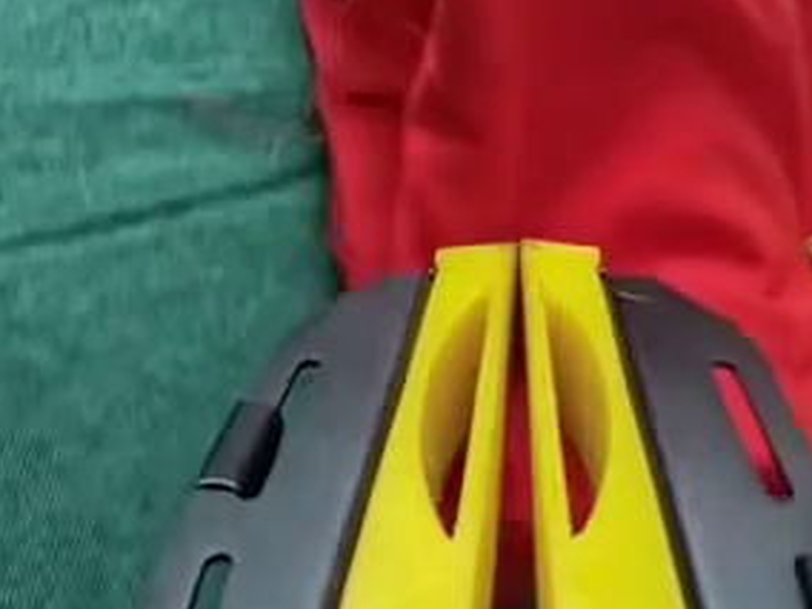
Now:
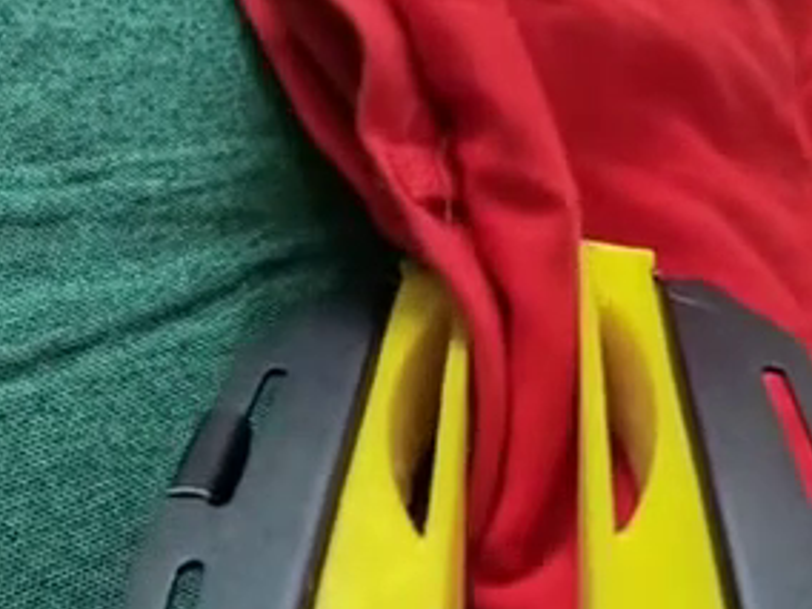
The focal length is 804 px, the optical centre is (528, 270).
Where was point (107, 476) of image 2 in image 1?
[208, 302]
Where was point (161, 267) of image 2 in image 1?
[258, 149]
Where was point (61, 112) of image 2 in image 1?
[178, 26]
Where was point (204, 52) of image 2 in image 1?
out of view
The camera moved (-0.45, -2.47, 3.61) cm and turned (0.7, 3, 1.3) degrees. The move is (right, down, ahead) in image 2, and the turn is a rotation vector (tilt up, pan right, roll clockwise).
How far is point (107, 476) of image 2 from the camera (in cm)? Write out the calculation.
In image 1: (208, 302)
Lens distortion: too large to triangulate
Estimated depth ≈ 12.7 cm
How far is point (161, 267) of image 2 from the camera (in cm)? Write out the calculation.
In image 1: (258, 149)
Lens distortion: too large to triangulate
Estimated depth ≈ 14.7 cm
